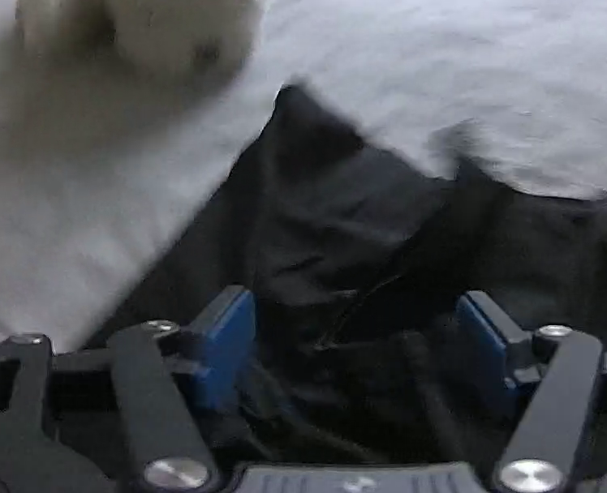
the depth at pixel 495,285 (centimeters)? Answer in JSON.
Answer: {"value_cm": 26.2}
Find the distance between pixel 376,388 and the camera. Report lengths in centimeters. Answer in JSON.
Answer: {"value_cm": 22.4}
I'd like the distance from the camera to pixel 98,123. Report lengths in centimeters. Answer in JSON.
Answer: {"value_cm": 37.6}
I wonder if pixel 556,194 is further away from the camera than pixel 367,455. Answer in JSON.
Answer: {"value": true}
